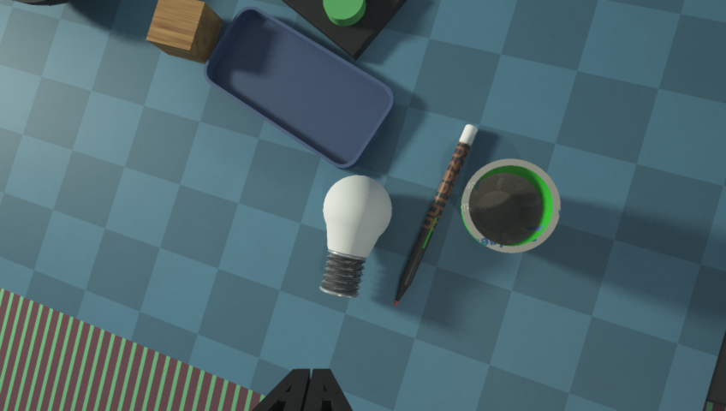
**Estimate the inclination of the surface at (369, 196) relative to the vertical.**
54°.

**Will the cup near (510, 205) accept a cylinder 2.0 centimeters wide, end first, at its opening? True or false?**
True.

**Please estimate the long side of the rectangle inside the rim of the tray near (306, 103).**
13.0 centimeters.

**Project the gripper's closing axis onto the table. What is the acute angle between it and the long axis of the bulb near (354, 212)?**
77°.

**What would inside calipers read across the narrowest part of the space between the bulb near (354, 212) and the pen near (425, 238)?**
2.2 centimeters.

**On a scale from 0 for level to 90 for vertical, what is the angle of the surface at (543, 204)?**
86°.

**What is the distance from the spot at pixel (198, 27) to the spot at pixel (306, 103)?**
9.1 centimeters.

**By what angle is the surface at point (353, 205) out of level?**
4°.

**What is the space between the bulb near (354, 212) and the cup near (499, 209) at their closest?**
4.3 centimeters.

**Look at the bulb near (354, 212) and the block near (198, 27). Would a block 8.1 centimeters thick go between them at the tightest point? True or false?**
True.

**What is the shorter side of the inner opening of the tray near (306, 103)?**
6.0 centimeters.

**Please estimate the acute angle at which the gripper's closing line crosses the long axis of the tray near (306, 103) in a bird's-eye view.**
34°.

